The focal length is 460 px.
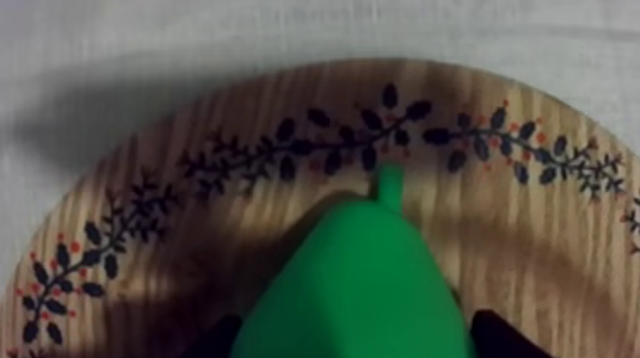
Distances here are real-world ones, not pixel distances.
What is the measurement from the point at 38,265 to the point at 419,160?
0.14m

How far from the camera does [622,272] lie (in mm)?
150

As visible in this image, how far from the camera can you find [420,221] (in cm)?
15.2

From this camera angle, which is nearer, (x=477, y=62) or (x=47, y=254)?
(x=47, y=254)

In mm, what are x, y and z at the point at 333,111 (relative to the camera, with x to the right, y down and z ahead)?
(5, -22, 153)

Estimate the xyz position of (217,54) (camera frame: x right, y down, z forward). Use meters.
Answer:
(-0.038, -0.046, 0.164)

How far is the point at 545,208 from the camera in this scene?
0.501 feet

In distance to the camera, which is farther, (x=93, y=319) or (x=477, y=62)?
(x=477, y=62)

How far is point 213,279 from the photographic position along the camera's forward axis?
149 millimetres

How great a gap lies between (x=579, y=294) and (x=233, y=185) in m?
0.13

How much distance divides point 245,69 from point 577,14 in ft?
0.48

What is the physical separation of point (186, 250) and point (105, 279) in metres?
0.03

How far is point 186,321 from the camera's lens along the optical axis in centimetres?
14.8

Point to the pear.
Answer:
[360, 309]

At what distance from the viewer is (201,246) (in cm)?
14.9

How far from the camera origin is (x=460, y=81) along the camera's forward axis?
154 millimetres

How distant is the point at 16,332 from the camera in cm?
14.1
